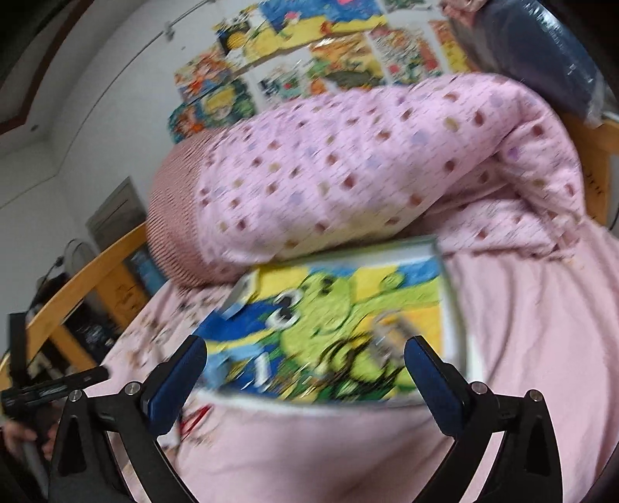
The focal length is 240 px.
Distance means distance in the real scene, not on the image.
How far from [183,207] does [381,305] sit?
429 millimetres

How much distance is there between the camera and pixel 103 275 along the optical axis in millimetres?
454

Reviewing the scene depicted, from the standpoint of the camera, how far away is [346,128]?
30.6 cm

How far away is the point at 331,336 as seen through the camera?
11.75 inches

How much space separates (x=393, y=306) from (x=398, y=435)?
17.0 cm

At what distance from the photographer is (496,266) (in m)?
0.26

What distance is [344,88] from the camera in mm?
778

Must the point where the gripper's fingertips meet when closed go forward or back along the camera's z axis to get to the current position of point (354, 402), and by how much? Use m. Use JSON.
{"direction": "forward", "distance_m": 0.074}

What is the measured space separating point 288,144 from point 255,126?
0.14 meters

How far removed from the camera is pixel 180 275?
51.8cm

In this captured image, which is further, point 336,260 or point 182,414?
point 336,260

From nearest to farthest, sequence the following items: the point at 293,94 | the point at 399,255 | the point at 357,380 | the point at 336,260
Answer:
the point at 357,380, the point at 399,255, the point at 336,260, the point at 293,94

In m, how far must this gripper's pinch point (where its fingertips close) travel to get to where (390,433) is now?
0.14

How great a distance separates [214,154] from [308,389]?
0.48 metres

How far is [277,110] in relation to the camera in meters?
0.43

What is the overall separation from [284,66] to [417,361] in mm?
1139

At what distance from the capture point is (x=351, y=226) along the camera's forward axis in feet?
1.06

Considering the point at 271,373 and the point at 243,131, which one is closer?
the point at 271,373

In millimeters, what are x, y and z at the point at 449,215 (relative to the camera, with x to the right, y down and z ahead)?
(230, -87, 323)

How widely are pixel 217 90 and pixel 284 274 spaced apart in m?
1.02

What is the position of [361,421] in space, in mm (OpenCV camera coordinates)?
(54, 145, 190)

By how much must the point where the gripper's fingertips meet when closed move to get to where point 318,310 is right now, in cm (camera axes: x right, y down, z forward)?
(1.8, 2.4, 21.8)

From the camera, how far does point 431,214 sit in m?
0.34

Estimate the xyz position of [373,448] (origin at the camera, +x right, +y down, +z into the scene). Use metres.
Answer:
(0.061, 0.158, 0.161)

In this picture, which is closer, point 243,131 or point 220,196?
point 220,196

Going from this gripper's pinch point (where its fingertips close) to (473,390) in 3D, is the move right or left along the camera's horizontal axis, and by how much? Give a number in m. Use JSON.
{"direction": "right", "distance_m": 0.057}

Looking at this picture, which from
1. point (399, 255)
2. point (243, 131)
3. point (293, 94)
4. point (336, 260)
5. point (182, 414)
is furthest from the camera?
point (293, 94)
